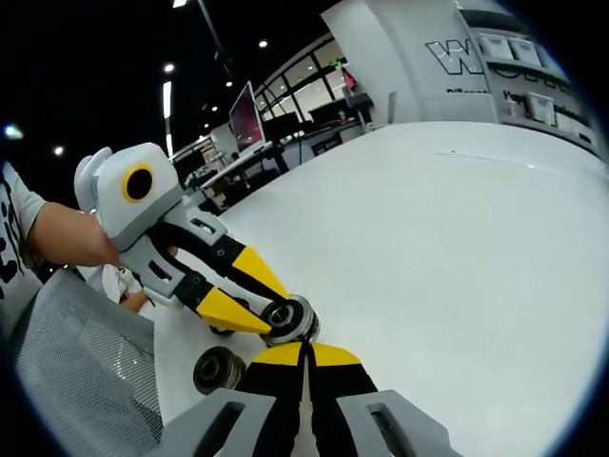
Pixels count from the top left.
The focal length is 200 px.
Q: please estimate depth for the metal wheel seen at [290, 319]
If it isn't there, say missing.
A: roughly 12.2 centimeters
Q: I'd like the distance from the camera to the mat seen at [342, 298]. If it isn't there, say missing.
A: missing
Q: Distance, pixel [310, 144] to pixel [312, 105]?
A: roughly 204.2 centimeters
